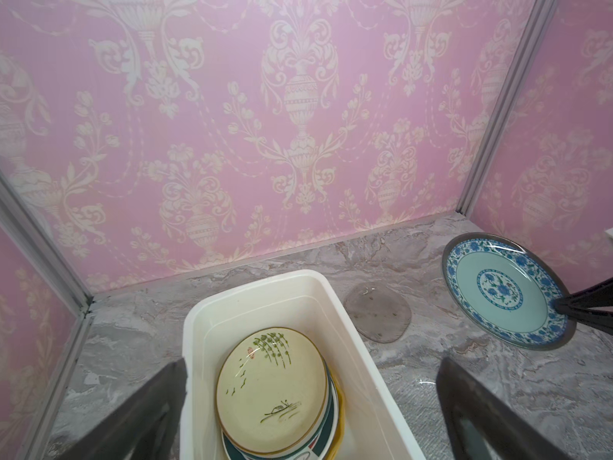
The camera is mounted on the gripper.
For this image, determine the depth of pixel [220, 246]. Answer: About 0.728 metres.
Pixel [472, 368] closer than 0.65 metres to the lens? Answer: Yep.
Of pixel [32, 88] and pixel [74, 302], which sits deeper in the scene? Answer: Pixel [74, 302].
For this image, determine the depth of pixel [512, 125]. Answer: About 0.742 metres.
